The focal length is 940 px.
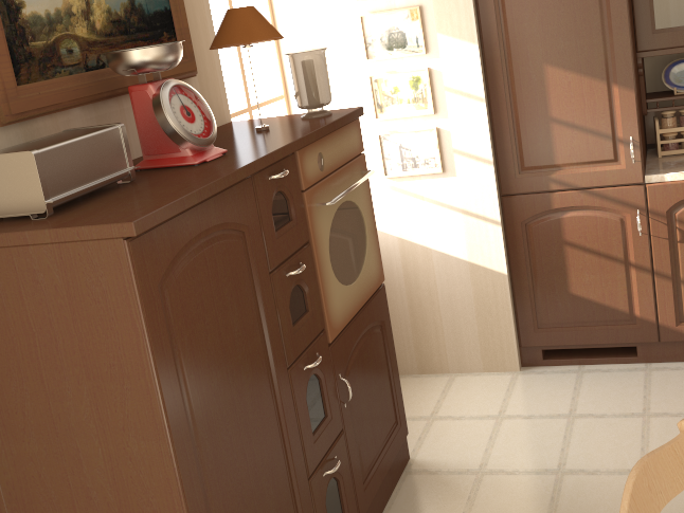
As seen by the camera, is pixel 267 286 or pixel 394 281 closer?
pixel 267 286

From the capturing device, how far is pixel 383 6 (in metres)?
3.88

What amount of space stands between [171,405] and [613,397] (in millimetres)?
2304

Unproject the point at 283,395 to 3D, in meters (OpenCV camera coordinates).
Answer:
(-0.15, 0.37, 2.53)

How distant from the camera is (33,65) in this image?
7.79 ft

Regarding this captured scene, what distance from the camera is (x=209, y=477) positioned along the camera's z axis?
84.8 inches

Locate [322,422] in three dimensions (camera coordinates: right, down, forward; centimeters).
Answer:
(-6, 49, 280)

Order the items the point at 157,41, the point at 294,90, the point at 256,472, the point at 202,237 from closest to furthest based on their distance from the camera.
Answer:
the point at 202,237 → the point at 256,472 → the point at 157,41 → the point at 294,90

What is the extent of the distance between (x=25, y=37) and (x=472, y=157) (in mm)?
2085

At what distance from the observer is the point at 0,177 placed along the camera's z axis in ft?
6.79

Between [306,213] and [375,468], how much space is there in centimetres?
97

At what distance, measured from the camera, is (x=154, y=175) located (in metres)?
2.44

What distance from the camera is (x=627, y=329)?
157 inches

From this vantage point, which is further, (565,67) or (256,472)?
(565,67)

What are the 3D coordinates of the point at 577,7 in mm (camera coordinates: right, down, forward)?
(942, -996, 3666)

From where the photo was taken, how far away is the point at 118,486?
6.84ft

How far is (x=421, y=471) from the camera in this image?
348 cm

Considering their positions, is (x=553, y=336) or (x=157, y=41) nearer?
(x=157, y=41)

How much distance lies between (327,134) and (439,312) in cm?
150

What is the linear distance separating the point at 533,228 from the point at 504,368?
0.66 metres

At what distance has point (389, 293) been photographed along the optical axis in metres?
4.27

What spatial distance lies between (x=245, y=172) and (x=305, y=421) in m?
0.75

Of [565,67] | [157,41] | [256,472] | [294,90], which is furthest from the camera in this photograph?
[565,67]
